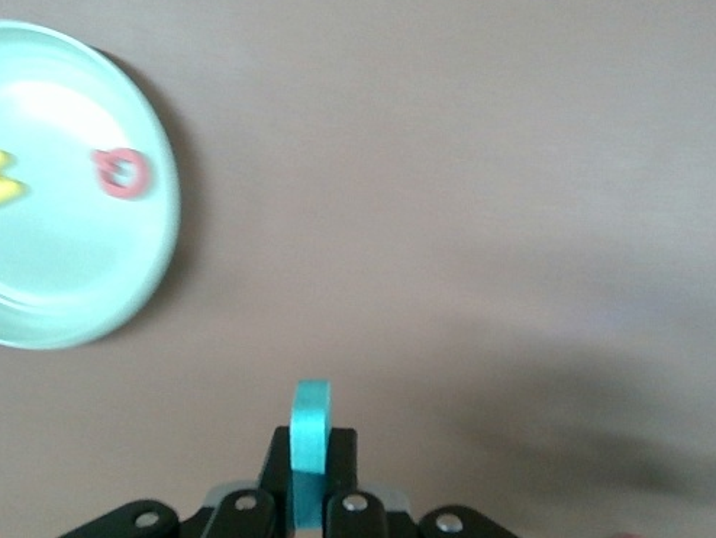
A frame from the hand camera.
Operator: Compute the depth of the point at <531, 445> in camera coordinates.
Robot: 38.3 centimeters
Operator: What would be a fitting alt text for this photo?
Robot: A black gripper holds a teal piece near a mint-green plate with a pink piece and a yellow piece on it.
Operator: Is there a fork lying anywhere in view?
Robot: No, there isn't.
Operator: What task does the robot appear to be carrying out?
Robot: It seems to be moving small colorful pieces, perhaps to put them on the plate.
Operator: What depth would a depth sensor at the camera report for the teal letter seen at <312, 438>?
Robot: 13.6 centimeters
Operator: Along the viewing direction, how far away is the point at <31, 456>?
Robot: 40.1 centimeters
